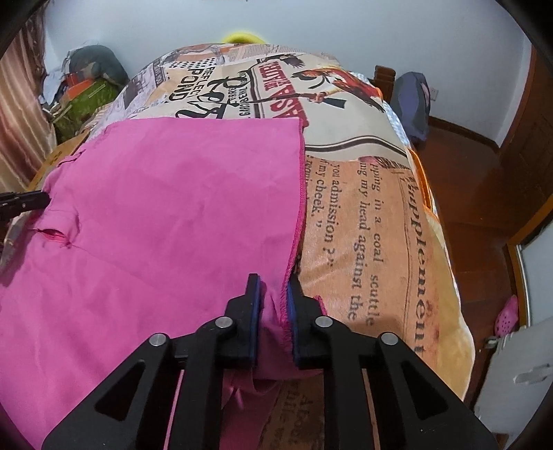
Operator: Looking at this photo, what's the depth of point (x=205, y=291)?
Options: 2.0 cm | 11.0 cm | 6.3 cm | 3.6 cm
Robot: 11.0 cm
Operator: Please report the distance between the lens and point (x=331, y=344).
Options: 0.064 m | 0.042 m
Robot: 0.064 m
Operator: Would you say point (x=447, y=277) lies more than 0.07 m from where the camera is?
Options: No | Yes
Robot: Yes
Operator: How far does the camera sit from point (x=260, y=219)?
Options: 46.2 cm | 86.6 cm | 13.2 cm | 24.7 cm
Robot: 13.2 cm
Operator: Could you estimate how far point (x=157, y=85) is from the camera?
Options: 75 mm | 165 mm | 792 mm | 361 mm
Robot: 361 mm
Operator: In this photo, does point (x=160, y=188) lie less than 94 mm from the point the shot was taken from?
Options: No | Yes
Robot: No
